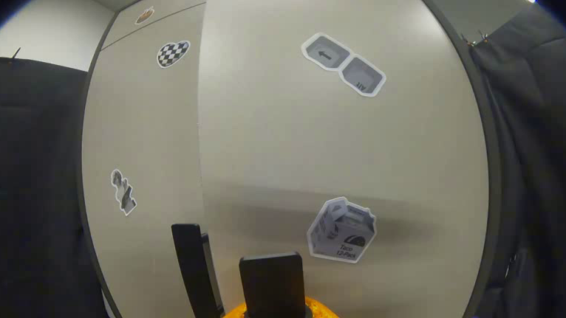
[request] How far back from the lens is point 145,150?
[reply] 23.9 cm
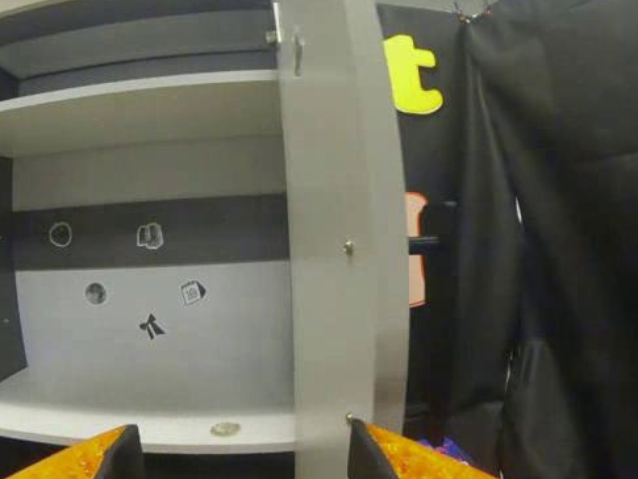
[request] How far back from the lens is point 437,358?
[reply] 106.8 cm
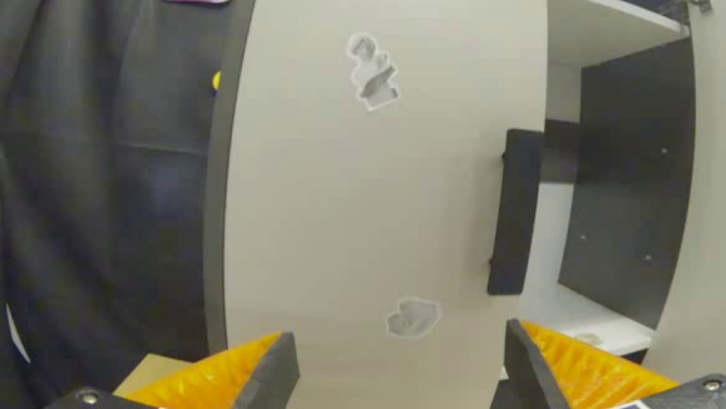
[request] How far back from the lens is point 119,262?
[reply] 78.2 cm
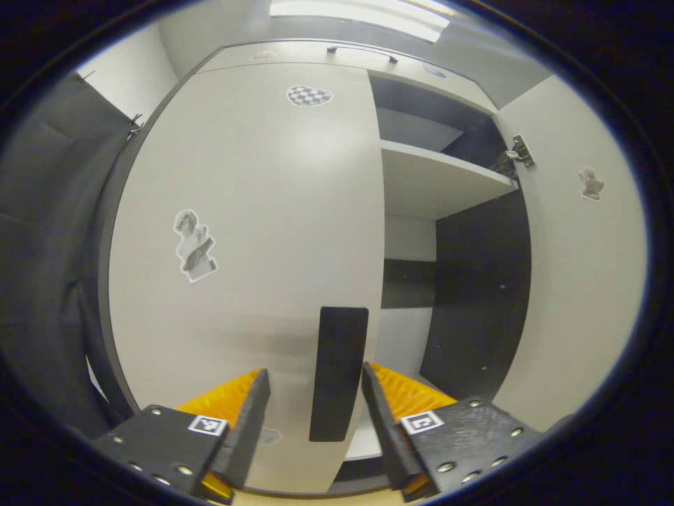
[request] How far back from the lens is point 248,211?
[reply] 15.5 cm
